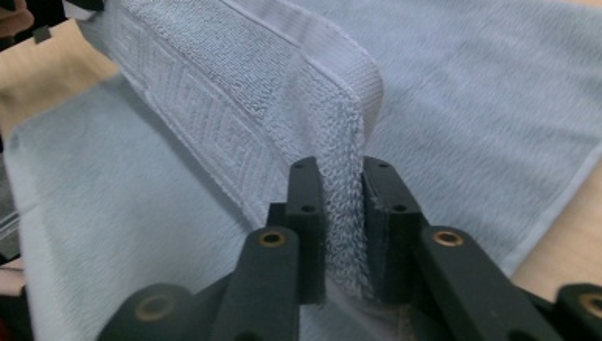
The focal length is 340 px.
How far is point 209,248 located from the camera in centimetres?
18.8

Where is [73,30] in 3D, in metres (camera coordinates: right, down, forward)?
(-0.288, -0.178, 0.431)

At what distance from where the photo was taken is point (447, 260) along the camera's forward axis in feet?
0.204

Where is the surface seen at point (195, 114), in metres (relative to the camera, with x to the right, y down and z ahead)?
(-0.059, -0.031, 0.190)

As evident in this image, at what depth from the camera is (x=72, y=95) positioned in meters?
0.327

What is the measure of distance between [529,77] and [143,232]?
0.843 feet

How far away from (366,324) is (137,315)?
0.110 m

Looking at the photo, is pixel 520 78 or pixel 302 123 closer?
pixel 302 123

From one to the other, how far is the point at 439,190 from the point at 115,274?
0.183 metres

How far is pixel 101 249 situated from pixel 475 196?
0.213m

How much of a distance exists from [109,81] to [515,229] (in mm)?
341

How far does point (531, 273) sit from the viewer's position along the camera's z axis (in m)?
0.147

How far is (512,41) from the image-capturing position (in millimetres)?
226

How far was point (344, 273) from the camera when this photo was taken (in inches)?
3.54

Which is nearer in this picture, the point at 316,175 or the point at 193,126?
the point at 316,175

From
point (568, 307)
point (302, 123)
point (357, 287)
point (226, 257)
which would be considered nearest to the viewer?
point (568, 307)

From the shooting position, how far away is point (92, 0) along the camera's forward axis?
236 millimetres

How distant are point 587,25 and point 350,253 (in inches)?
9.59

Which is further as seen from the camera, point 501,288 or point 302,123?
point 302,123

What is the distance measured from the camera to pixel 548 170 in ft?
0.565

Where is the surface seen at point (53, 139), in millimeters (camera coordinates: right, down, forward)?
(-205, -26, 282)

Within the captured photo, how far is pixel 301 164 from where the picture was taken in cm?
10.5

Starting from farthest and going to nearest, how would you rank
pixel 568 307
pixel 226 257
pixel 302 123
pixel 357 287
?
pixel 226 257 > pixel 302 123 > pixel 357 287 > pixel 568 307
